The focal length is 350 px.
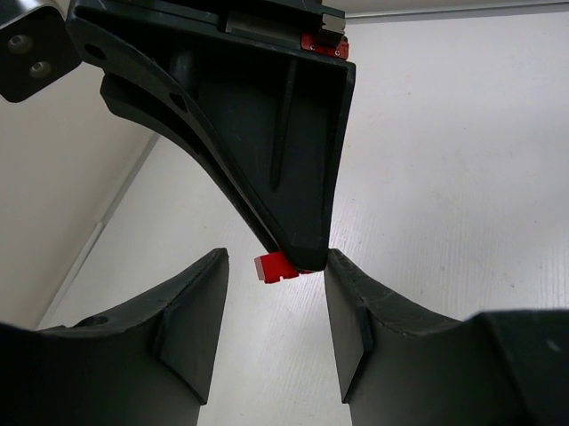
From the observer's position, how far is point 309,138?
13.6cm

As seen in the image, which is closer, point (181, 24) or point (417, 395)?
point (417, 395)

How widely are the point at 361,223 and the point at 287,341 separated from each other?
0.516ft

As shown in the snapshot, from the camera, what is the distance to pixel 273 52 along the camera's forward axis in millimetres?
124

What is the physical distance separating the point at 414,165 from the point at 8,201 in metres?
0.505

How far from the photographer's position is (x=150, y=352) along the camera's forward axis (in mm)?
69

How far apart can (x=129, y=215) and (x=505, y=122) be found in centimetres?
52.6

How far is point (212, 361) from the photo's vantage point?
0.406 ft

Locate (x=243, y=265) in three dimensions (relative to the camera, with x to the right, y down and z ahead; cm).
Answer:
(-5.3, 5.8, 42.0)

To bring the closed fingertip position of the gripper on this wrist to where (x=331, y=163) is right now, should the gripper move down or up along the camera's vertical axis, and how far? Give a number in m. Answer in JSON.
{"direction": "up", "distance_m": 0.037}

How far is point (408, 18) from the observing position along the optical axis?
1.953 feet

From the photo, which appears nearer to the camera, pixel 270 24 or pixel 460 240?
pixel 270 24

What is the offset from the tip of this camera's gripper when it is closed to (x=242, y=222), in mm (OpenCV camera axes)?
(-52, -11, 304)

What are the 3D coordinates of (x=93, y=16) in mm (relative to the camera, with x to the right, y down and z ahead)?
(-65, -68, 115)

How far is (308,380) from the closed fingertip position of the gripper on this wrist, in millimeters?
236

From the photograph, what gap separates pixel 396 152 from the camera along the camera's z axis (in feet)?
1.473

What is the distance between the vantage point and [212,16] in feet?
0.407

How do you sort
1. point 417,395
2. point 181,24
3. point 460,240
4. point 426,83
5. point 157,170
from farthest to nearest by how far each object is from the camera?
1. point 157,170
2. point 426,83
3. point 460,240
4. point 181,24
5. point 417,395

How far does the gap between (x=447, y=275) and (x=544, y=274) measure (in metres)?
0.087

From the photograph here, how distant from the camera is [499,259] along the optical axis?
0.349m

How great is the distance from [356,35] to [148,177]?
424 mm

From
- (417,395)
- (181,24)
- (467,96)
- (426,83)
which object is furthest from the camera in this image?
(426,83)

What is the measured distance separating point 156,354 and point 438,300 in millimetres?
329

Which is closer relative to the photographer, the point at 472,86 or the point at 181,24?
the point at 181,24

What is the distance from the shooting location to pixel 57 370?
47 mm

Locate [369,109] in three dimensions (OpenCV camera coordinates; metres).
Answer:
(0.119, -0.157, 0.501)

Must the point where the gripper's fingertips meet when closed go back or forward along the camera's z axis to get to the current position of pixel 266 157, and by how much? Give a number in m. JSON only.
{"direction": "back", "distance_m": 0.018}
